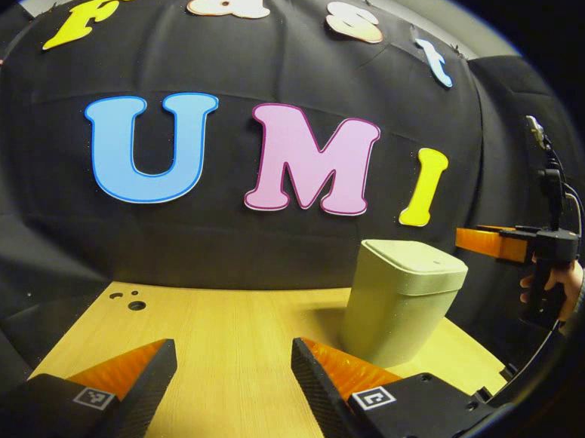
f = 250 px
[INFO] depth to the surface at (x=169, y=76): 0.424m
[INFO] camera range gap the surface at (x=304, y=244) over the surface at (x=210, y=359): 0.272m
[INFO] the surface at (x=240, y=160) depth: 0.544m
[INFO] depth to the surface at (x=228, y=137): 0.519m
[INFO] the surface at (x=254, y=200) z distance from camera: 0.581m
